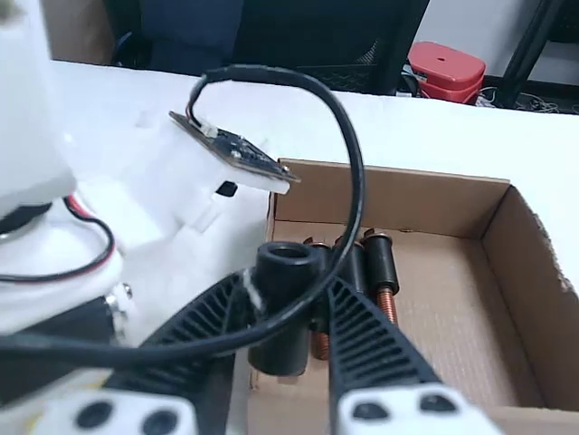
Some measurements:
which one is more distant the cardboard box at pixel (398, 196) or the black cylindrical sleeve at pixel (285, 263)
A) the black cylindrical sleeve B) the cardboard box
B) the cardboard box
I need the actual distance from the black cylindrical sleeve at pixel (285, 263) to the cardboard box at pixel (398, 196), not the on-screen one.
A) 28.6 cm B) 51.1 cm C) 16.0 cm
C) 16.0 cm
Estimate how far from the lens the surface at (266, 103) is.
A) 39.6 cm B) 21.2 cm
A) 39.6 cm
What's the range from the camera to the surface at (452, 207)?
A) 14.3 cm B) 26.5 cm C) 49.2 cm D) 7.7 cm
B) 26.5 cm
